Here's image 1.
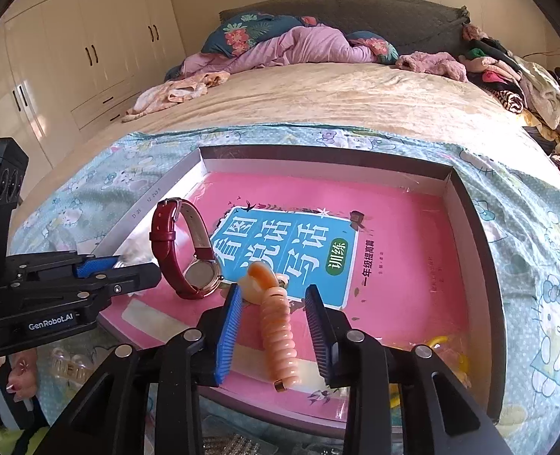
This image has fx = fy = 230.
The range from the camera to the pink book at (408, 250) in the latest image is 0.16 meters.
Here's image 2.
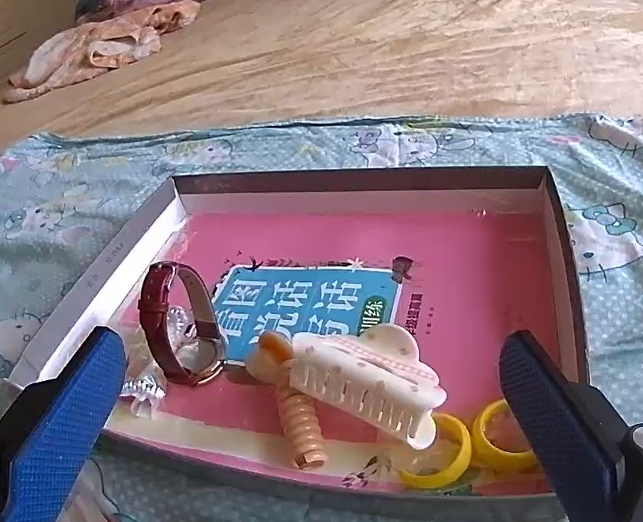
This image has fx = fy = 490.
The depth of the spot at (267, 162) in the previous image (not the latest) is 0.26 meters.
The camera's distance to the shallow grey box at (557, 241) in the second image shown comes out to 0.27 meters.
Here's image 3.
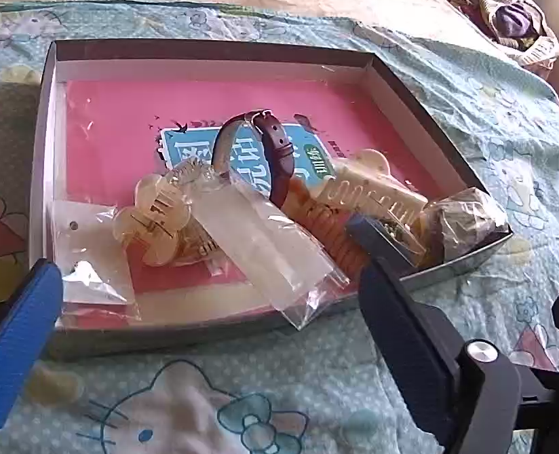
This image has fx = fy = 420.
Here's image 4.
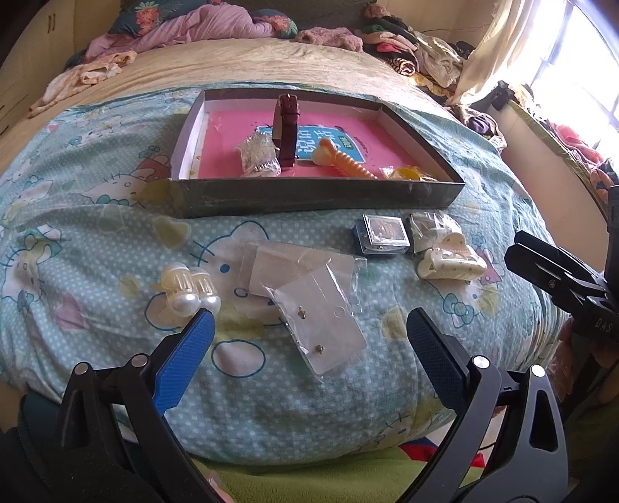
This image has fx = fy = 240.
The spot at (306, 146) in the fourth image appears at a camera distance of 0.26 meters.
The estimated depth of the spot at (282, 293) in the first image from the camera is 0.14 meters.
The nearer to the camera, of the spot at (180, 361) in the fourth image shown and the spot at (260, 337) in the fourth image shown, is the spot at (180, 361) in the fourth image shown.
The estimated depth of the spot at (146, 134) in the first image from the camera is 0.48 meters.
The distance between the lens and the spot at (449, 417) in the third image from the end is 0.21 meters.
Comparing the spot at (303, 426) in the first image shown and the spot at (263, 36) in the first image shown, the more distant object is the spot at (263, 36) in the first image shown.
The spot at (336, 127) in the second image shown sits 0.47 meters from the camera.
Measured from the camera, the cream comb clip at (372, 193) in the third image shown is 0.25 meters away.
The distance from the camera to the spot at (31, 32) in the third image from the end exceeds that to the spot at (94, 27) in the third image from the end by 0.99 meters.
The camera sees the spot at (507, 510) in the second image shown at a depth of 0.16 meters.
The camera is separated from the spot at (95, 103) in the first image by 1.36 meters.
